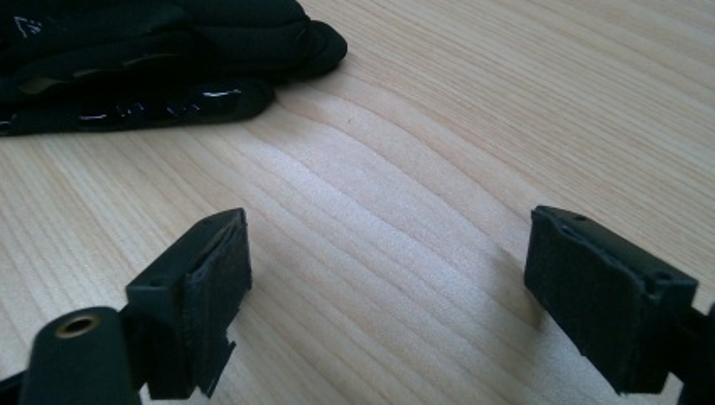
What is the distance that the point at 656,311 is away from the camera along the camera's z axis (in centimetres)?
5.8

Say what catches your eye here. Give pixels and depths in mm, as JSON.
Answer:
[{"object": "glove", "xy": [152, 51], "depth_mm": 113}]

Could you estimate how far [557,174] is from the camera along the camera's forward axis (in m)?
0.12

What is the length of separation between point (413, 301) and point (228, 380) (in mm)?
51

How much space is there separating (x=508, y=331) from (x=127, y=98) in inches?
5.56

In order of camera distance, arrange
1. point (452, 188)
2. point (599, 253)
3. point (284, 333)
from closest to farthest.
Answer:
point (599, 253), point (284, 333), point (452, 188)

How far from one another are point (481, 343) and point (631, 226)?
62 millimetres

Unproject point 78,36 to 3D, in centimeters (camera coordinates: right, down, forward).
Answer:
(-8.7, -5.2, 11.3)

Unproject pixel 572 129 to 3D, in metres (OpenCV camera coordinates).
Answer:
(0.077, -0.026, 0.130)

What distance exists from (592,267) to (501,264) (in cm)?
3.7

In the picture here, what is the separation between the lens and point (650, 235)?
110mm

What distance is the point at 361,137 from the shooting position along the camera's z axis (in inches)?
5.02

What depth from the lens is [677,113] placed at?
134 mm

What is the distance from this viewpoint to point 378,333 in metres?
0.10

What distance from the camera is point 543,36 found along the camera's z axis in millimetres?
156

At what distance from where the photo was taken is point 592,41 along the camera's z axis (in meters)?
0.15

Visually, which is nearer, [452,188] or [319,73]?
[452,188]

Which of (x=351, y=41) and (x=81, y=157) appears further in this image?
(x=351, y=41)
